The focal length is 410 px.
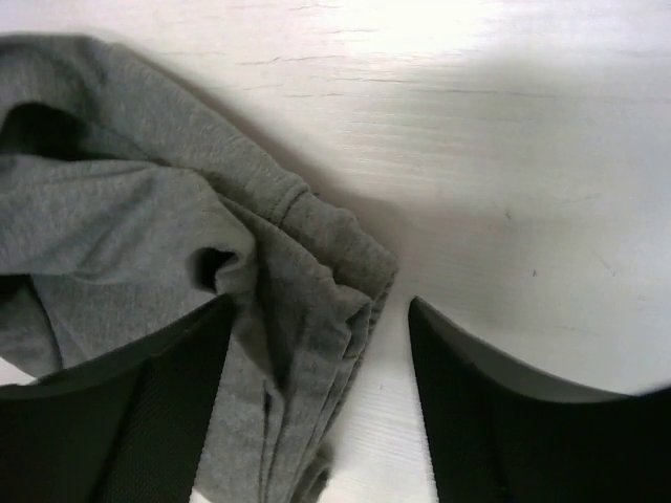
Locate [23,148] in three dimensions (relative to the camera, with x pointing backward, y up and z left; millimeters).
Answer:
(-181, 49, 139)

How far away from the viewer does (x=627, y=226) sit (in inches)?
5.96

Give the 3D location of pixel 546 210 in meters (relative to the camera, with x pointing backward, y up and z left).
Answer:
(-0.158, 0.018, -0.082)

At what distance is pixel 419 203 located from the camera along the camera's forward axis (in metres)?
0.174

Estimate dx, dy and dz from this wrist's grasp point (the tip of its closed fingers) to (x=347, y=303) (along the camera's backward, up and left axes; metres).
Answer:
(-0.007, -0.001, -0.011)

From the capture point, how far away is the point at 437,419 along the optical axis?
10.3cm

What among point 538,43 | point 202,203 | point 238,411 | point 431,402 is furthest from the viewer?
point 238,411

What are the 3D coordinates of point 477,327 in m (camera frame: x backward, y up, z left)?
(-0.194, -0.033, -0.067)

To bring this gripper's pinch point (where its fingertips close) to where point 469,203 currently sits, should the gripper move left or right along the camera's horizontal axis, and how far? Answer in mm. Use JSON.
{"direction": "right", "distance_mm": 61}

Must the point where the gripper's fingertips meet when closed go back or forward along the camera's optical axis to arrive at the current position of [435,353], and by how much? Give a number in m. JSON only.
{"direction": "back", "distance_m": 0.045}

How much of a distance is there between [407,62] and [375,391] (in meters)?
0.173

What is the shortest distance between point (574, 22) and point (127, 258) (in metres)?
0.184

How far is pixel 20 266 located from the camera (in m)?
0.174

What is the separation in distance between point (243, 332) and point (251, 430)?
49 mm

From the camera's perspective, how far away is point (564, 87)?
0.137 metres

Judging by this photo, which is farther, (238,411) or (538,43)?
(238,411)

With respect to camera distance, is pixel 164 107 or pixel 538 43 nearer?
pixel 538 43

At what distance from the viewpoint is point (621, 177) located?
0.144 m

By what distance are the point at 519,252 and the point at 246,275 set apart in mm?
111

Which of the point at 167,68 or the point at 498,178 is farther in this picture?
the point at 167,68

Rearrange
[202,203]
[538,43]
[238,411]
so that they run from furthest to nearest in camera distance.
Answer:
[238,411] > [202,203] > [538,43]

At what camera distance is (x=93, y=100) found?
17.5 cm

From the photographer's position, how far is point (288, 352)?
0.564ft

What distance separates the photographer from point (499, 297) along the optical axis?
183 mm

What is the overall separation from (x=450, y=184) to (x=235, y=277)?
0.093m

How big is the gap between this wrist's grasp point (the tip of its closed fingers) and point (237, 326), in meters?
0.037

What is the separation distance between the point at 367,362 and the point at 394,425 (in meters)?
0.051
